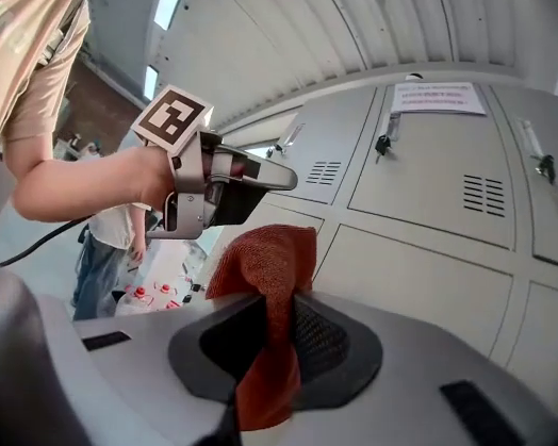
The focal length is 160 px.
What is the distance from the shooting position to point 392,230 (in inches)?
8.00

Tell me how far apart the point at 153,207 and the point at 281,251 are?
0.482 feet

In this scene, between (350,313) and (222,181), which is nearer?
(350,313)

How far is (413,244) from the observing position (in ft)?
0.585

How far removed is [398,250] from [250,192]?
0.701 ft

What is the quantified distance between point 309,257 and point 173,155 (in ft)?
0.470

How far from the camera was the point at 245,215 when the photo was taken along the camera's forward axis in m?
0.214

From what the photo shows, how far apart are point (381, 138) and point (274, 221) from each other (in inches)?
10.62

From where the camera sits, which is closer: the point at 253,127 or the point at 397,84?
the point at 397,84

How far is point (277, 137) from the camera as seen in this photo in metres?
2.076

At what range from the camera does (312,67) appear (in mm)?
1160

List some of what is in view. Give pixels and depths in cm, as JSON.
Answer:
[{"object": "red cloth", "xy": [266, 255], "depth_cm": 10.4}]

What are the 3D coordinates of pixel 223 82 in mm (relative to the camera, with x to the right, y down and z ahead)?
(-834, -2041, 1781)

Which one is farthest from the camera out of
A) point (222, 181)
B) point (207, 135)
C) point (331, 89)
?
point (331, 89)

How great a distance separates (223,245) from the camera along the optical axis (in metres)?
0.427

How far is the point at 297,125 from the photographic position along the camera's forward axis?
1.591 feet

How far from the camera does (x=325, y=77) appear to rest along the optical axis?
3.941 ft

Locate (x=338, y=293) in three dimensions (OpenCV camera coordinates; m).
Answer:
(0.083, 0.101, 0.215)
